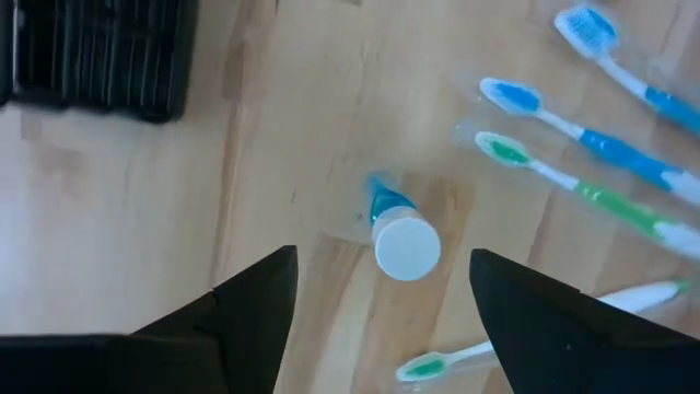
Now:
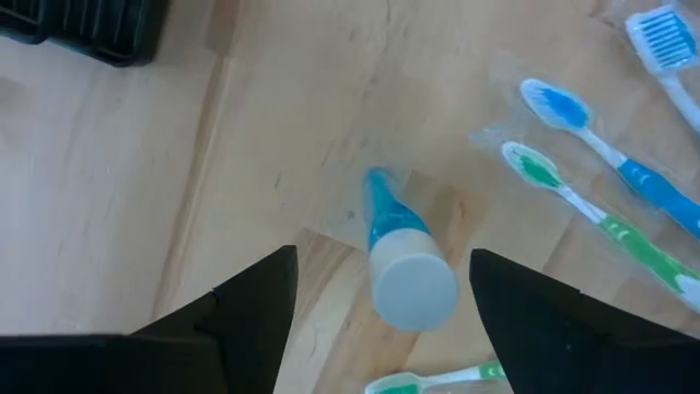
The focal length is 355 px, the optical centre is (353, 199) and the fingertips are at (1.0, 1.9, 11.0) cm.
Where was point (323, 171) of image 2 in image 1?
[330, 183]
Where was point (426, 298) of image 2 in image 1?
[419, 252]
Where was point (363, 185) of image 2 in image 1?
[365, 189]
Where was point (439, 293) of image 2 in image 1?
[428, 247]
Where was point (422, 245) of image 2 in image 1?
[408, 214]
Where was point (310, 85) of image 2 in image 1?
[308, 114]
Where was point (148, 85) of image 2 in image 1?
[181, 136]
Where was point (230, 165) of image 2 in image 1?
[253, 190]
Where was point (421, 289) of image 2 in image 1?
[414, 246]
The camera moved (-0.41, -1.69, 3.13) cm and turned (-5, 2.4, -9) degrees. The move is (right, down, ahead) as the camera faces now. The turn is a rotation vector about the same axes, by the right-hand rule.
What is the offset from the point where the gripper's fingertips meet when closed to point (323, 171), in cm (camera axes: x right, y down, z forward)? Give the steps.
Match in image 1: (330, 183)
Lens distortion: small
With the camera's turn undone = (330, 183) rotated by (5, -2.4, 9) degrees = (320, 147)
Disparity in y = 147 - 171 = -24 px
Pixels from centre = 147 - 199 = -52 px
Depth = (focal length * move down - pixels from centre * move ahead) / disparity = (355 * (-1.69) - (-52) * 3.13) / (-24) = (-599.95 - (-162.76)) / (-24) = -437.19 / (-24) = 18.2 cm
Right of the camera = (x - centre x) * depth / focal length = (323 - 353) * 18.2 / 355 = -1.5 cm
Down from the camera = (y - centre y) * depth / focal length = (171 - 199) * 18.2 / 355 = -1.4 cm
Offset = (right, down, depth) - fingertips = (-1.5, -1.4, 18.2) - (1.0, 1.9, 11.0) = (-2.5, -3.3, 7.2) cm
Would closing now pinch that exact spot? no
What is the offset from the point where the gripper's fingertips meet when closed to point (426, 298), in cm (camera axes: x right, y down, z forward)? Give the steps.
Match in image 1: (419, 252)
Lens distortion: small
With the camera's turn undone = (419, 252) rotated by (5, -2.4, 9) degrees = (397, 229)
Disparity in y = 229 - 298 = -69 px
Pixels from centre = 229 - 199 = 30 px
Depth = (focal length * move down - pixels from centre * move ahead) / disparity = (355 * (-1.69) - 30 * 3.13) / (-69) = (-599.95 - 93.9) / (-69) = -693.85 / (-69) = 10.1 cm
Right of the camera = (x - centre x) * depth / focal length = (426 - 353) * 10.1 / 355 = 2.1 cm
Down from the camera = (y - centre y) * depth / focal length = (298 - 199) * 10.1 / 355 = 2.8 cm
Offset = (right, down, depth) - fingertips = (2.1, 2.8, 10.1) - (1.0, 1.9, 11.0) = (1.1, 0.9, -0.9) cm
Would closing now pinch that exact spot? yes
